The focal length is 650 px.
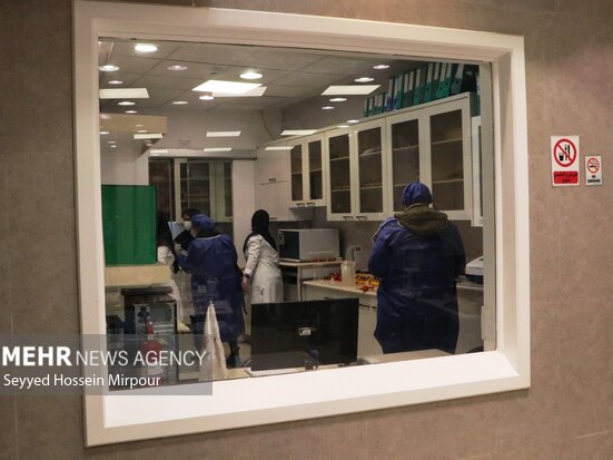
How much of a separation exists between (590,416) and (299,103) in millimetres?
3443

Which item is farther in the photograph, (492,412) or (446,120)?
(446,120)

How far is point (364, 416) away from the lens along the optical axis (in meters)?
2.25

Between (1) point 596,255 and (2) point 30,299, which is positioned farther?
(1) point 596,255

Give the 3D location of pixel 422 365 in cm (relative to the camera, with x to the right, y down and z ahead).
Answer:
(44, 52, 248)

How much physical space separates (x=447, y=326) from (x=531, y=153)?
1353 mm

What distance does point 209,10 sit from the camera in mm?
2037

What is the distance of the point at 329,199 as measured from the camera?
544 centimetres

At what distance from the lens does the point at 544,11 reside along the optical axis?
2.50m

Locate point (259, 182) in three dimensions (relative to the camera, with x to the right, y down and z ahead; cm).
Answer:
(-34, -35, 474)

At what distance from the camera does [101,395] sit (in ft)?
6.31

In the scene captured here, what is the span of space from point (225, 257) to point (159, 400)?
5.89ft

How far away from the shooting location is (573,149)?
2.56 metres

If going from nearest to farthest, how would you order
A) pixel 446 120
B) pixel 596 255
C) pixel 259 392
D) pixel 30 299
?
1. pixel 30 299
2. pixel 259 392
3. pixel 596 255
4. pixel 446 120

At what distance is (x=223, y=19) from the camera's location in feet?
6.73

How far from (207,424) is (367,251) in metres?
3.39

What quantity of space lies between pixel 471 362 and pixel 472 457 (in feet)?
1.15

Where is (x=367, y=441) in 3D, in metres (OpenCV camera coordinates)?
(0.21, 0.74, 2.26)

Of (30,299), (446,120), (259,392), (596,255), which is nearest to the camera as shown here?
(30,299)

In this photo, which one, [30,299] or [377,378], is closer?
[30,299]

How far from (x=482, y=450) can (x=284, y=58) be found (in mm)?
2301

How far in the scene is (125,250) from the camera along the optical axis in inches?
88.4

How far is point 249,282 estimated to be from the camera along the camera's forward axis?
4.21m
